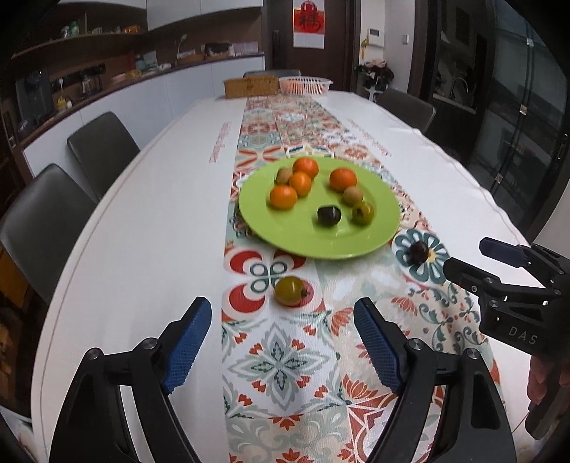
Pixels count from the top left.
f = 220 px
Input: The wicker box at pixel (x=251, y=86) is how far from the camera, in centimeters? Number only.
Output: 84.3
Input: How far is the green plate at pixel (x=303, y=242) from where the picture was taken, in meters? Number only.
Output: 0.238
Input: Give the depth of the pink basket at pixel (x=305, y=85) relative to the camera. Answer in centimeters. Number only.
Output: 84.3
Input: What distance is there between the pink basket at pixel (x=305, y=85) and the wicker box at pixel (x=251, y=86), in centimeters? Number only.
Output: 25.6
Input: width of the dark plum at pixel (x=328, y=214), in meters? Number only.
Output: 0.029
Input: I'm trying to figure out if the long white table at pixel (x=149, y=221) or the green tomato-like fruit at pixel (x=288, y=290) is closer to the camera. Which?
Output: green tomato-like fruit
